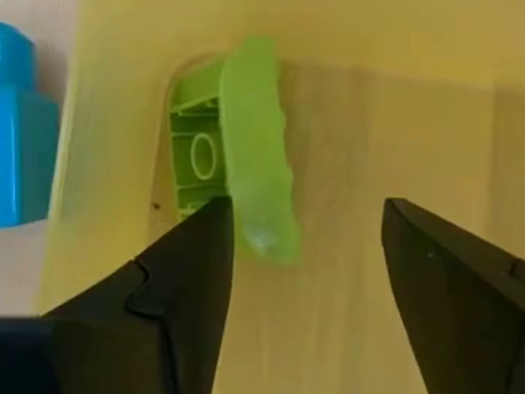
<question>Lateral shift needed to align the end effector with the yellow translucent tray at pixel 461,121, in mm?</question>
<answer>61 mm right</answer>
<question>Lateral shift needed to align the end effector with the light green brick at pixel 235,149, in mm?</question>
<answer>18 mm left</answer>
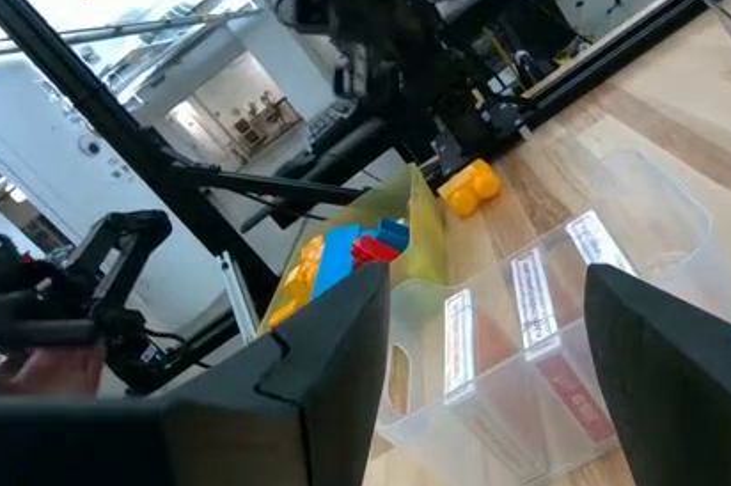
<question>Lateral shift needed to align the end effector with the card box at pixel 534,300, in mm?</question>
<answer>42 mm right</answer>
